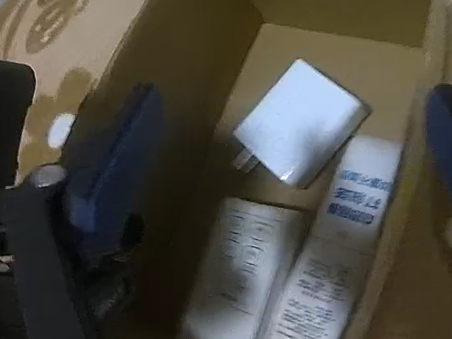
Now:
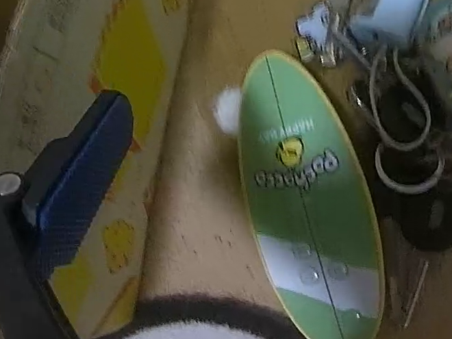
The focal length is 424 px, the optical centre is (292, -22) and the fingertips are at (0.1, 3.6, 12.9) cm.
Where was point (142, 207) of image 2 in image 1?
[371, 313]
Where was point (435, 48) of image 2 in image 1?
out of view
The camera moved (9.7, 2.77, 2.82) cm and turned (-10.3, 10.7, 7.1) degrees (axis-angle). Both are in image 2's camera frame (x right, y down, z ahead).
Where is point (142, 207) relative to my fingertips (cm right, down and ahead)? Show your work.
In image 1: (371, 313)
Lens distortion: too large to triangulate
Depth by eye ≈ 16.9 cm
Right of the camera ≈ -7.1 cm
Down from the camera ≈ 10.8 cm
Offset = (right, down, depth) - fingertips = (-7.1, 10.8, 16.9) - (0.1, 3.6, 12.9) = (-7.2, 7.2, 4.0) cm
Would the fingertips close on that exact spot? no
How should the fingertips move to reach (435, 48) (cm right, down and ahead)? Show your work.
In image 1: out of view, so can't triangulate
Depth by eye ≈ 16.7 cm
Right of the camera ≈ 5.9 cm
Down from the camera ≈ 2.9 cm
Offset = (right, down, depth) - fingertips = (5.9, 2.9, 16.7) - (0.1, 3.6, 12.9) = (5.8, -0.7, 3.8) cm
Would the fingertips close on that exact spot? no
